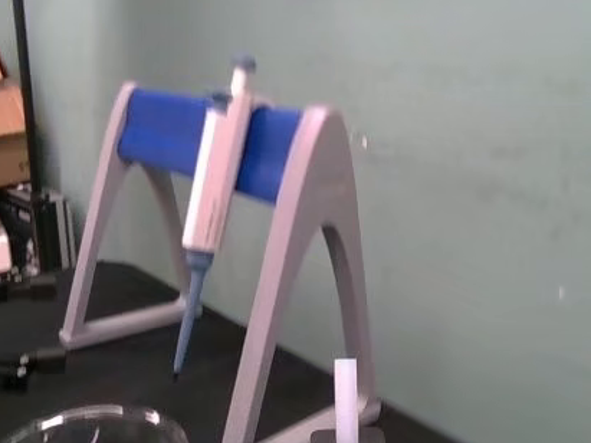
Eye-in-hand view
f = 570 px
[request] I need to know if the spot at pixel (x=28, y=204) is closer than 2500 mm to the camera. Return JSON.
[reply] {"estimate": true}
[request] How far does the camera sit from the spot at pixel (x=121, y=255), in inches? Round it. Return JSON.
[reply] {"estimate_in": 60}
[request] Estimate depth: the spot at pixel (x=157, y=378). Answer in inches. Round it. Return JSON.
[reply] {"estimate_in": 22}
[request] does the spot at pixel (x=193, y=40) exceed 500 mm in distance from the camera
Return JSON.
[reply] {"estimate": true}
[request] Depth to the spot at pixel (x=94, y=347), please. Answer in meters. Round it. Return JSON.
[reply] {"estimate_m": 0.61}
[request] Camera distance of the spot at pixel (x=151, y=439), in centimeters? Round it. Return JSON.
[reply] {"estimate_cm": 29}
